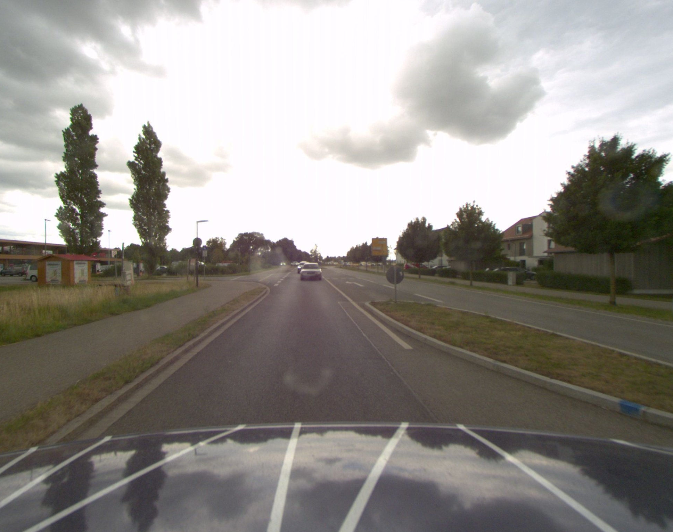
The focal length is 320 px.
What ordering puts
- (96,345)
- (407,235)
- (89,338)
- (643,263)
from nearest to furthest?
(96,345)
(89,338)
(643,263)
(407,235)

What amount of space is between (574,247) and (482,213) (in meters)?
12.1

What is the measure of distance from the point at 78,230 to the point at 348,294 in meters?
28.3

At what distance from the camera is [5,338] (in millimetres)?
5888

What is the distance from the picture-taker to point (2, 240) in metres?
65.9

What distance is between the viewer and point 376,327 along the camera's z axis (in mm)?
8014

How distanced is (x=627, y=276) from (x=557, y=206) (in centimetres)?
1068

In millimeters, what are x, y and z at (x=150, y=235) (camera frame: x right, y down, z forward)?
(-17484, -2885, 27594)

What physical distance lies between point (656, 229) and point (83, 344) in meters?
19.2

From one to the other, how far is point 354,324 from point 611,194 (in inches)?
487

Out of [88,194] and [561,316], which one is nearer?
[561,316]

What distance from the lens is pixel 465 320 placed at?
28.7 feet

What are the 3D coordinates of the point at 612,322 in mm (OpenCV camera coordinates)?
(7532, 1579, 9833)

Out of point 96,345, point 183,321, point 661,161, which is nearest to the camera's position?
point 96,345

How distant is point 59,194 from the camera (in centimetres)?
2696

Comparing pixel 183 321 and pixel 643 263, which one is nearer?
pixel 183 321

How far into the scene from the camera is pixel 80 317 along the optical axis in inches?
328

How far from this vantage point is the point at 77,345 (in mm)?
6052

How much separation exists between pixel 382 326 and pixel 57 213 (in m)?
34.4

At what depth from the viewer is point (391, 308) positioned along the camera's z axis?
10.5 m

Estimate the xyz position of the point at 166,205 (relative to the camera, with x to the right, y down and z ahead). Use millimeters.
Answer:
(-17329, -6133, 30101)

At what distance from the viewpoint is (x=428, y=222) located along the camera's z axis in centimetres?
3896

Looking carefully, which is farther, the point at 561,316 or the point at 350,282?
the point at 350,282
